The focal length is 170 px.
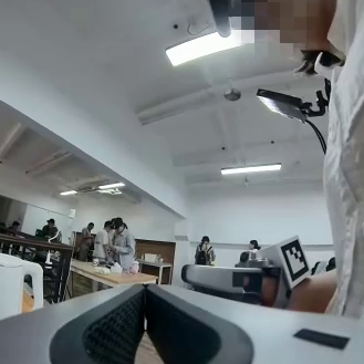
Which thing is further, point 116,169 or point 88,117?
point 116,169

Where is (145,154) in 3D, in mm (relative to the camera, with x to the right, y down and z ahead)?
(-708, -562, 3276)

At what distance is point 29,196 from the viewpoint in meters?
4.827

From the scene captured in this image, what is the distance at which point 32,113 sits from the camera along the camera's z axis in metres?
1.239

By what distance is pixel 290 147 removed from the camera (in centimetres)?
370.4

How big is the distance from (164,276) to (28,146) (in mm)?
5801

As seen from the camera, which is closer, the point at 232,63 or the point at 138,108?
the point at 232,63

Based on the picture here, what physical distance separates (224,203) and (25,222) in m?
7.097

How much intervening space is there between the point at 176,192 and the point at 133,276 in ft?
9.339

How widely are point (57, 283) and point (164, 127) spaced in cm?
327.1

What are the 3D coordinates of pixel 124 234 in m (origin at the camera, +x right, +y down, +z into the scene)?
(-0.864, 0.798, 2.363)

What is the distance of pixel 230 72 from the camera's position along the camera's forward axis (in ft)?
7.952

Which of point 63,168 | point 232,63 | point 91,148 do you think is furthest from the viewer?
point 63,168

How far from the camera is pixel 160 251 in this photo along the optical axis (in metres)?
4.862

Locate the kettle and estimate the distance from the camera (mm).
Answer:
(1, 289), 196 mm

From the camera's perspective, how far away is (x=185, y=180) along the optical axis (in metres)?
5.147

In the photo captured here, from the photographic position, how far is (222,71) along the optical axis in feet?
7.921

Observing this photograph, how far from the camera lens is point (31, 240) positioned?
1113mm
